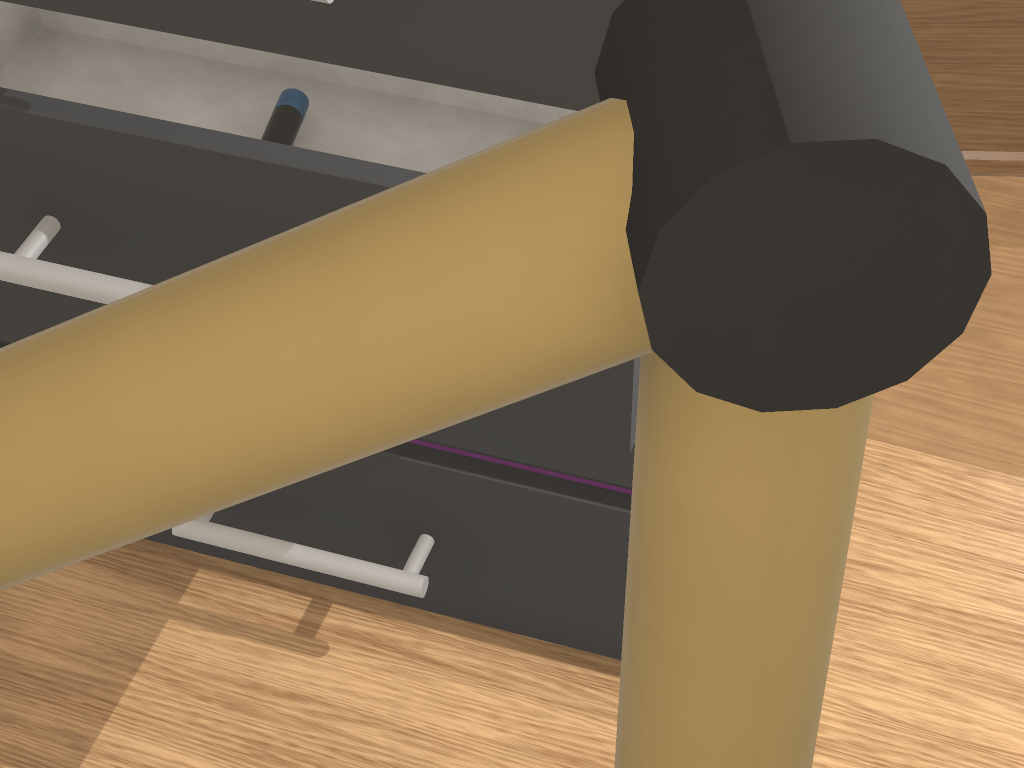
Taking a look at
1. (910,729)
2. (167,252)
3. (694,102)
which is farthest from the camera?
(910,729)

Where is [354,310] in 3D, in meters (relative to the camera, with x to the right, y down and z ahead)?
(-0.041, -0.019, 0.552)

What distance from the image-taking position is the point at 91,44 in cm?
102.8

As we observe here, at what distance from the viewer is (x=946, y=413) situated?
2.457 metres

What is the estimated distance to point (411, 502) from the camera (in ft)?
3.398

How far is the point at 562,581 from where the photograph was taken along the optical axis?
1.038 metres

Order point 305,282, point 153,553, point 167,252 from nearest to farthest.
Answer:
point 305,282 → point 167,252 → point 153,553

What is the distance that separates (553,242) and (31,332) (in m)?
0.569

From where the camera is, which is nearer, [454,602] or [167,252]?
[167,252]

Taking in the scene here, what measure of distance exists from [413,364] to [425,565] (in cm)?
52.1

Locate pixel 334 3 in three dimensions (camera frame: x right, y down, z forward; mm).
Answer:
(-65, -140, 778)

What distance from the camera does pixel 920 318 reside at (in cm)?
52.4

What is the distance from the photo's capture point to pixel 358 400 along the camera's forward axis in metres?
0.560

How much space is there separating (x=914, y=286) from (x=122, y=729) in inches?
25.15

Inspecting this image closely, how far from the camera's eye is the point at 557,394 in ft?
2.655

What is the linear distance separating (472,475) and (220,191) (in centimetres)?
25.8

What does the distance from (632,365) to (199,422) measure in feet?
0.832

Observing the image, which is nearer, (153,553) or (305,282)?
(305,282)

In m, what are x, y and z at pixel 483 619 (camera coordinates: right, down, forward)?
(-0.015, 0.120, 1.077)

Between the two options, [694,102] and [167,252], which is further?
[167,252]

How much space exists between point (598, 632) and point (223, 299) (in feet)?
1.710

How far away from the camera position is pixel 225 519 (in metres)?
1.092

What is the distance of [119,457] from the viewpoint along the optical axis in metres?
0.578
